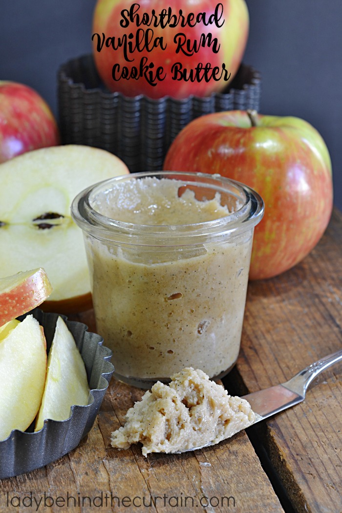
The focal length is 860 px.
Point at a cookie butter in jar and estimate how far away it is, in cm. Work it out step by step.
Pixel: (168, 269)
Edges: (165, 171), (168, 379)
Span in the image = √((168 − 165)² + (379 − 171)²) = 208 px
True span ≈ 7.5 cm
Depth = focal length × true span / span in the image = 860 × 7.5 / 208 = 31.0 cm
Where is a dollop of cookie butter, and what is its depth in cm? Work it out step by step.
Pixel: (183, 416)
Edges: (112, 433), (247, 402)
Span in the image = √((247 − 112)² + (433 − 402)²) = 139 px
True span ≈ 4.6 cm
Depth = focal length × true span / span in the image = 860 × 4.6 / 139 = 28.5 cm
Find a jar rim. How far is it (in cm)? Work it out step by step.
Pixel: (168, 231)
Edges: (73, 217), (263, 207)
Span in the image = √((263 − 73)² + (217 − 207)²) = 190 px
True span ≈ 6.8 cm
Depth = focal length × true span / span in the image = 860 × 6.8 / 190 = 30.8 cm
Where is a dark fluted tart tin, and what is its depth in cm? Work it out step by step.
Pixel: (138, 113)
Edges: (59, 116), (258, 109)
Span in the image = √((258 − 59)² + (116 − 109)²) = 199 px
True span ≈ 10.1 cm
Depth = focal length × true span / span in the image = 860 × 10.1 / 199 = 43.6 cm
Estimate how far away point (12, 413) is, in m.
0.280
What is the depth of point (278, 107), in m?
0.538
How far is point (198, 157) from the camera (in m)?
0.382
